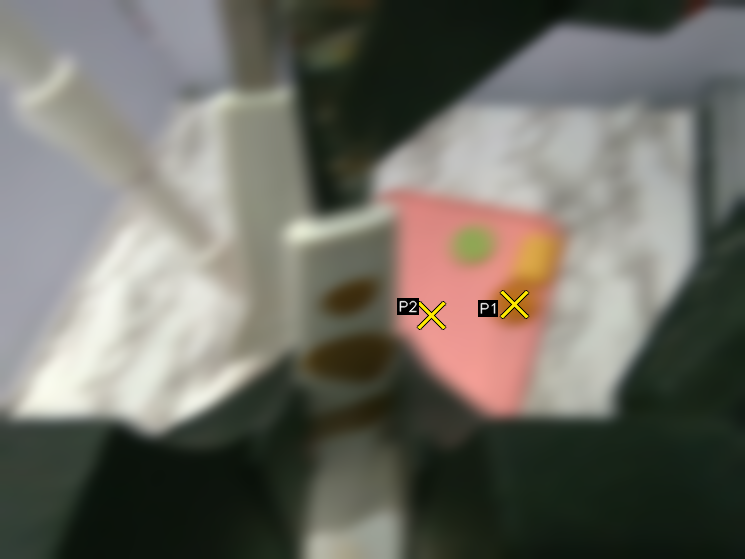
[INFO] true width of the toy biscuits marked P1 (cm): 4.3
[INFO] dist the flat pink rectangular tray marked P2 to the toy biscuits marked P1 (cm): 8.3
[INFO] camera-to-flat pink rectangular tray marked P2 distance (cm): 47.1
